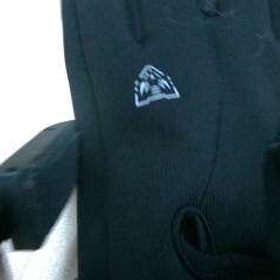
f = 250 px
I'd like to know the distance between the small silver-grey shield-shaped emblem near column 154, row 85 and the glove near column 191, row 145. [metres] Looks like 0.028m.
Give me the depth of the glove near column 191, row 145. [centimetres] I'd say 9.4cm.
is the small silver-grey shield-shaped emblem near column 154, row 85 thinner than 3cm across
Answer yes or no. yes
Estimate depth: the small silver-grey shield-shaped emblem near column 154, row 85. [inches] 3.9in from the camera.
